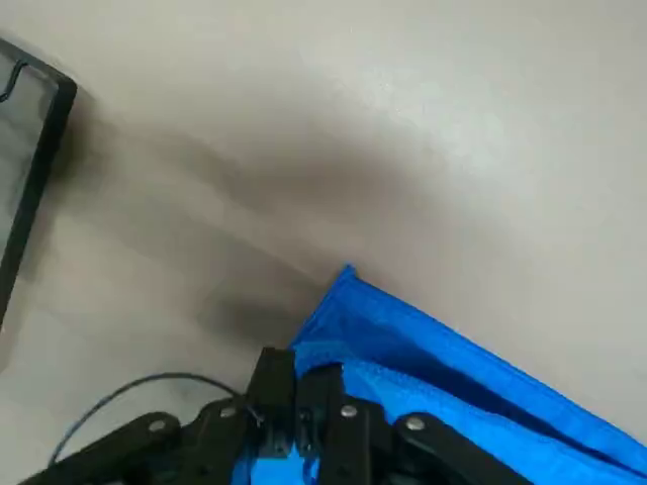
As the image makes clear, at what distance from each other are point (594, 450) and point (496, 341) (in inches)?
3.77

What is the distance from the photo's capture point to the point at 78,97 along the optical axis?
0.710 feet

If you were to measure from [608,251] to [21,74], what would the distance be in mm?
336

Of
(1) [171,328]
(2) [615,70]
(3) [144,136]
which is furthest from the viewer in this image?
(1) [171,328]

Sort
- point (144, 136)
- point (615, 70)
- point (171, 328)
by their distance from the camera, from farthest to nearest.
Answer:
point (171, 328)
point (144, 136)
point (615, 70)

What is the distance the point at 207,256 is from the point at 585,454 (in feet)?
0.86

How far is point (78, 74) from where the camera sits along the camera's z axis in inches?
8.39

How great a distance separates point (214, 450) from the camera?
0.280ft

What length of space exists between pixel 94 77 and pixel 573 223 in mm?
272

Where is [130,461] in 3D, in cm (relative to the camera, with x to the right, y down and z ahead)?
(-4.3, 4.8, 8.6)

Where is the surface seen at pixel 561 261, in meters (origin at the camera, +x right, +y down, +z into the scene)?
(0.129, 0.008, 0.213)

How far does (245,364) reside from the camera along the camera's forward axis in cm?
25.1

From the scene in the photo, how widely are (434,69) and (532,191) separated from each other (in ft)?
0.27

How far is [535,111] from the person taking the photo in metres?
0.20

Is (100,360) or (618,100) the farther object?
(100,360)

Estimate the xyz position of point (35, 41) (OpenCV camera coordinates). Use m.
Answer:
(-0.158, -0.111, 0.211)

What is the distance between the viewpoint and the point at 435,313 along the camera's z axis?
229 mm

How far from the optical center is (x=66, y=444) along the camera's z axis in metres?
0.28

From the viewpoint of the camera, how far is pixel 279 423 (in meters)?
0.11

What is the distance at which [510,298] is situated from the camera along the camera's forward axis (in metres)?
0.22

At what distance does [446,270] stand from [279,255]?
96 mm

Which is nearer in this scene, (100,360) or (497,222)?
(497,222)
